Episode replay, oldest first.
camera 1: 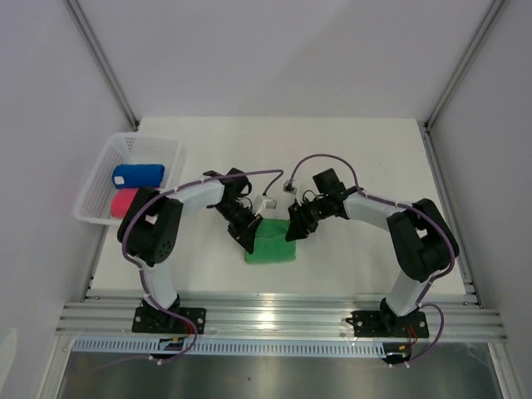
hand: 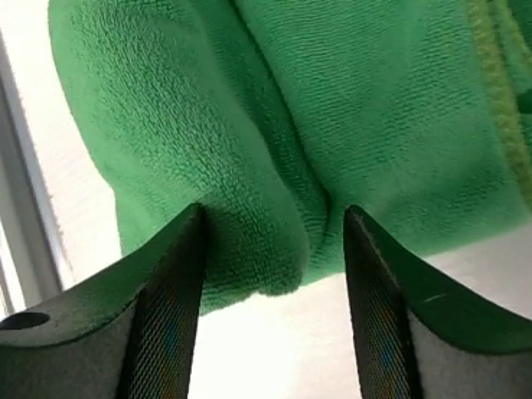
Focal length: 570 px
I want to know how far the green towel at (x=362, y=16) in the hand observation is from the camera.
~17.0 centimetres
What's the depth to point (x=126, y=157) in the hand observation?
~15.6 centimetres
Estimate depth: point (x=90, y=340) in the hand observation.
~6.5 centimetres
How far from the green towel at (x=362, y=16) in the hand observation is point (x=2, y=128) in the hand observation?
~22.3 centimetres
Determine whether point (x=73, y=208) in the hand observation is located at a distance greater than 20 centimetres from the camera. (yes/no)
yes
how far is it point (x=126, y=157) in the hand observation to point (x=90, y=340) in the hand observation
~9.6 centimetres
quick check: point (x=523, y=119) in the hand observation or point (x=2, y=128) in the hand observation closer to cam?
point (x=523, y=119) in the hand observation
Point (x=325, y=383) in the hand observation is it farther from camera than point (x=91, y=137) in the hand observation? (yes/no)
yes
